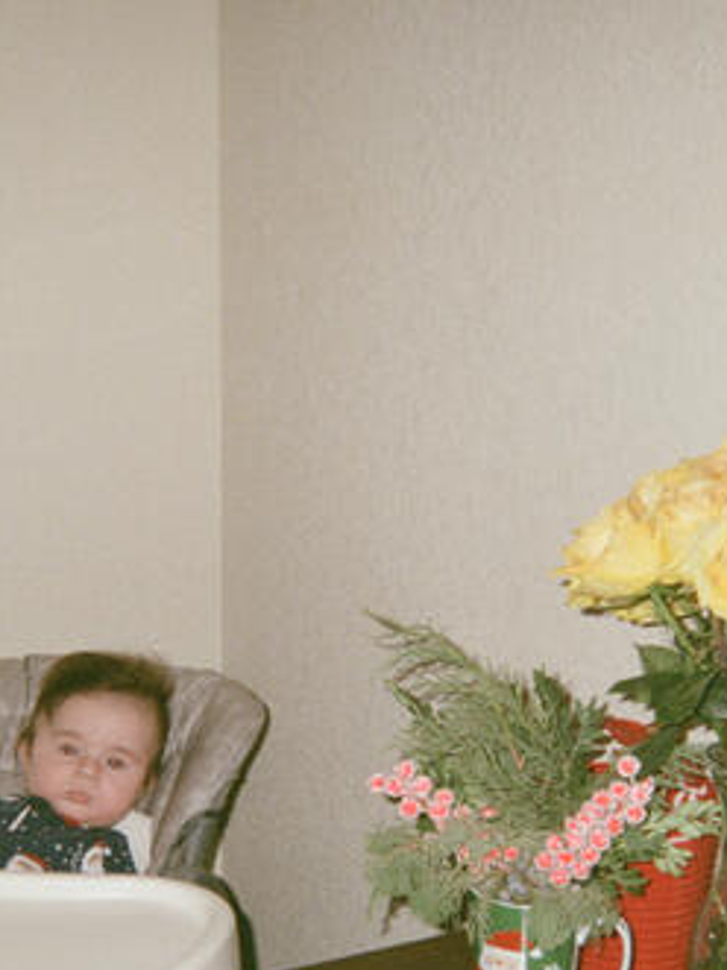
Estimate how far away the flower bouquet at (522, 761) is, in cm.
104.7
